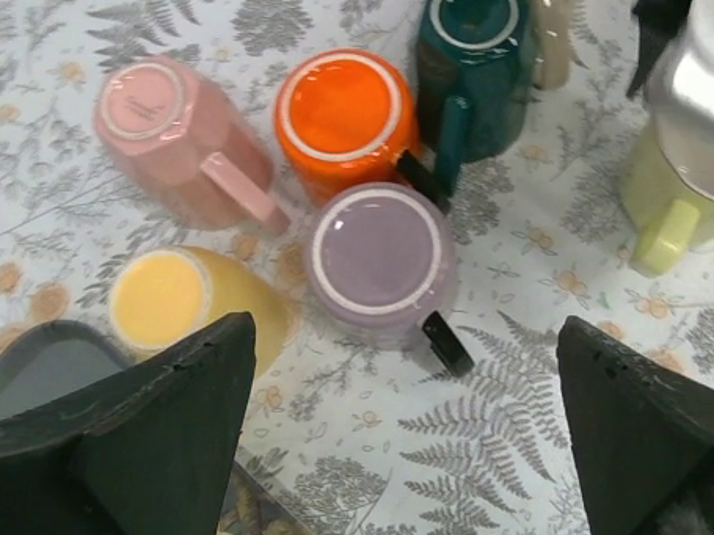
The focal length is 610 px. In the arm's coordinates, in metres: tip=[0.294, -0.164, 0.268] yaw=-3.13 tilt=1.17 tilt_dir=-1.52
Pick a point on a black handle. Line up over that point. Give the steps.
Black handle: pixel (444, 341)
Where the gripper would land: (438, 401)
Gap right in the image ≈ 0.005 m
Gap up in the image ≈ 0.028 m
Image right, in the arm's axes = (cos(yaw), sin(yaw)) = (cos(-3.13), sin(-3.13)) = (-1.000, -0.012)
Image up, in the arm's axes = (-sin(yaw), cos(yaw)) = (0.012, -1.000)
Move = gap right × image right + gap up × image up = 0.005 × (-1.000, -0.012) + 0.028 × (0.012, -1.000) = (-0.005, -0.028) m
Goal = tip + move = (0.294, -0.164) + (-0.005, -0.028) = (0.289, -0.192) m
Length of the move = √((-0.005)² + (-0.028)²) = 0.028 m
Already lined up (within 0.02 m)? 0.028 ≥ 0.02, so no
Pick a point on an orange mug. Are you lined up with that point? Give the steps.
Orange mug: pixel (347, 127)
Where the gripper would land: (438, 401)
Gap right in the image ≈ -0.049 m
Gap up in the image ≈ 0.148 m
Image right, in the arm's axes = (cos(yaw), sin(yaw)) = (cos(-3.13), sin(-3.13)) = (-1.000, -0.012)
Image up, in the arm's axes = (-sin(yaw), cos(yaw)) = (0.012, -1.000)
Move = gap right × image right + gap up × image up = -0.049 × (-1.000, -0.012) + 0.148 × (0.012, -1.000) = (0.051, -0.147) m
Goal = tip + move = (0.294, -0.164) + (0.051, -0.147) = (0.345, -0.311) m
Length of the move = √(0.051² + (-0.147)²) = 0.156 m
Lined up (within 0.02 m)? 0.156 ≥ 0.02, so no
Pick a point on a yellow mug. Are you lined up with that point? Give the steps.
Yellow mug: pixel (173, 292)
Where the gripper would land: (438, 401)
Gap right in the image ≈ -0.132 m
Gap up in the image ≈ 0.047 m
Image right, in the arm's axes = (cos(yaw), sin(yaw)) = (cos(-3.13), sin(-3.13)) = (-1.000, -0.012)
Image up, in the arm's axes = (-sin(yaw), cos(yaw)) = (0.012, -1.000)
Move = gap right × image right + gap up × image up = -0.132 × (-1.000, -0.012) + 0.047 × (0.012, -1.000) = (0.133, -0.045) m
Goal = tip + move = (0.294, -0.164) + (0.133, -0.045) = (0.427, -0.209) m
Length of the move = √(0.133² + (-0.045)²) = 0.140 m
Lined up (within 0.02 m)? 0.140 ≥ 0.02, so no
